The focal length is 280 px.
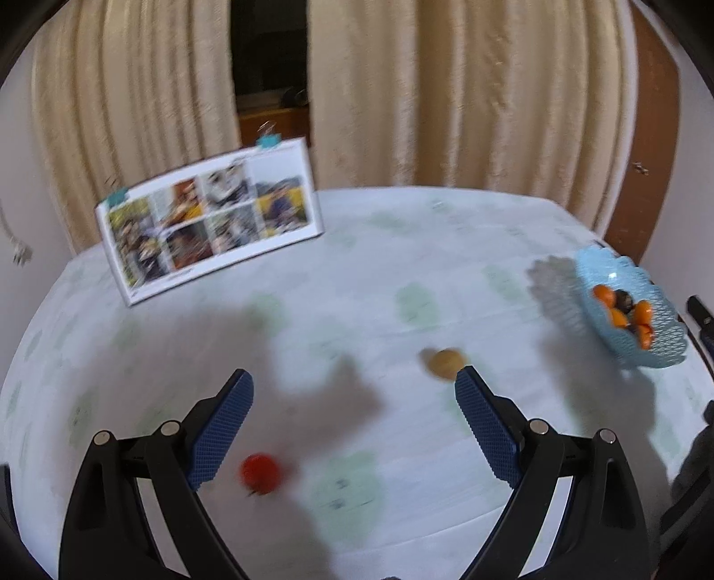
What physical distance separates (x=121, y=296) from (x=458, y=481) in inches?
17.71

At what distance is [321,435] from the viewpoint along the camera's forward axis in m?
0.178

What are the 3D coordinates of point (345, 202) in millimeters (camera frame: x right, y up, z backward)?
(-15, 151, -435)

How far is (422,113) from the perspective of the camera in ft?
1.962

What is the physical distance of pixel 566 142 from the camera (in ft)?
1.988

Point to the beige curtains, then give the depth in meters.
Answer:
(446, 89), 0.479 meters

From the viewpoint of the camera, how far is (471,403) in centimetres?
9.0

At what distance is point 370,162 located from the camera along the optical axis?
62.7 cm

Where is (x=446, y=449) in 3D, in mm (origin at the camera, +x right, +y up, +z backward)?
(66, -111, -166)

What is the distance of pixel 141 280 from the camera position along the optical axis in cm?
27.4

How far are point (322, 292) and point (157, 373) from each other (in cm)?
19.5

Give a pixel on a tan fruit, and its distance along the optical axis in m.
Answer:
(445,364), 0.202 m

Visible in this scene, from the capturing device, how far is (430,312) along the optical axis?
26.9cm

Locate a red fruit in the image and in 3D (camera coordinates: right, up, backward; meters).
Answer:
(261, 473), at (-0.057, -0.110, -0.136)

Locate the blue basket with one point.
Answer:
[594,268]

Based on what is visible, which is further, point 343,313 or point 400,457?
point 343,313

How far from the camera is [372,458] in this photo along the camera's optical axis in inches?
6.45

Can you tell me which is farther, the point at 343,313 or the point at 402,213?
the point at 402,213

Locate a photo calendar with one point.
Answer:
(210, 219)

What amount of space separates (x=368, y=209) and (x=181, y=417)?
392 mm

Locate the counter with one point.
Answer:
(357, 250)

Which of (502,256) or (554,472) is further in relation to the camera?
(502,256)

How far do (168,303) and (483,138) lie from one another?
31.50 inches
